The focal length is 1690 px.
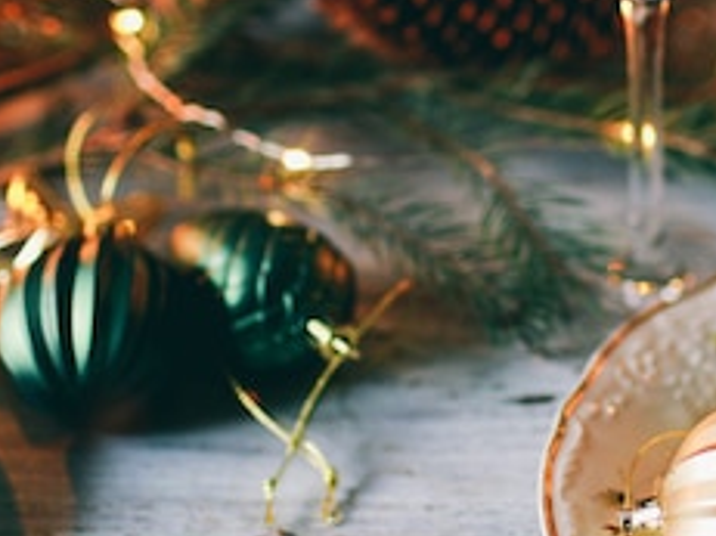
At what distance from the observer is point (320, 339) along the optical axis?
2.00ft

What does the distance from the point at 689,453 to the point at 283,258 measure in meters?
0.19

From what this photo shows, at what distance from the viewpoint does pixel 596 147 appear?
748mm

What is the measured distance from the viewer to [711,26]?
803 millimetres

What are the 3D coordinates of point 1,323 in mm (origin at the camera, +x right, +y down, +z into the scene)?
(-124, 19, 614)

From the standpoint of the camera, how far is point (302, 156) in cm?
73

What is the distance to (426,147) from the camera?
764mm

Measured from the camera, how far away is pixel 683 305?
0.61m

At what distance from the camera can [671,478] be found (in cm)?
50

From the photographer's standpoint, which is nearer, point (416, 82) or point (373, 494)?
point (373, 494)

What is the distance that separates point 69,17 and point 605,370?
0.38 m

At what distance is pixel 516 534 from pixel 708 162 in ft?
0.69

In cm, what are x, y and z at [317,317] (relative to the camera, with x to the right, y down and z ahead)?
(-1, 2, 61)

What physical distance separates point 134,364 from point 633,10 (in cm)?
21

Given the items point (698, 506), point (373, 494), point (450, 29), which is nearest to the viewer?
point (698, 506)

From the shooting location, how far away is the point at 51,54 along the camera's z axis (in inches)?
32.8

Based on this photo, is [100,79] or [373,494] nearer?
[373,494]

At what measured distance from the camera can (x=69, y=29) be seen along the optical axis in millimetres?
842

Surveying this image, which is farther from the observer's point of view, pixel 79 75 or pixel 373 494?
pixel 79 75

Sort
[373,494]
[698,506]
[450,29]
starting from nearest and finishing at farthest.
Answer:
[698,506], [373,494], [450,29]

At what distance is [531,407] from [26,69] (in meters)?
0.33

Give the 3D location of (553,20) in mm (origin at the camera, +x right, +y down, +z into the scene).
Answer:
(88, -112, 759)

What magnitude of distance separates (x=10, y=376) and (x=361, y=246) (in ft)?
0.52
